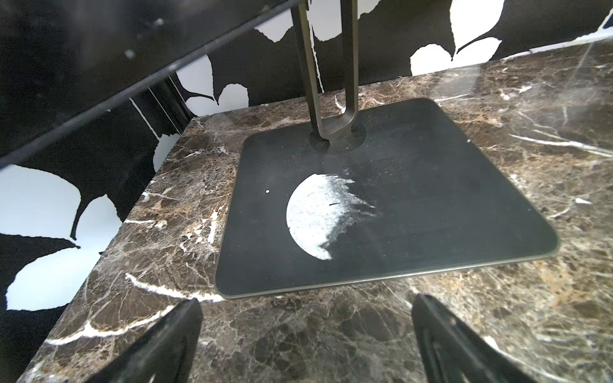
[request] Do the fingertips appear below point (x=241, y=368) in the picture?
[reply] No.
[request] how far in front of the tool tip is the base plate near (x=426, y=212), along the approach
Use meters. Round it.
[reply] 0.09 m or so.
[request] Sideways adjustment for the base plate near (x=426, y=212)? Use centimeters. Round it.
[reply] 10 cm to the right to line up with the base plate near (x=426, y=212).
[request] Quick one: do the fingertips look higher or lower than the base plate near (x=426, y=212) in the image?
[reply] In the image, the fingertips appear lower than the base plate near (x=426, y=212).
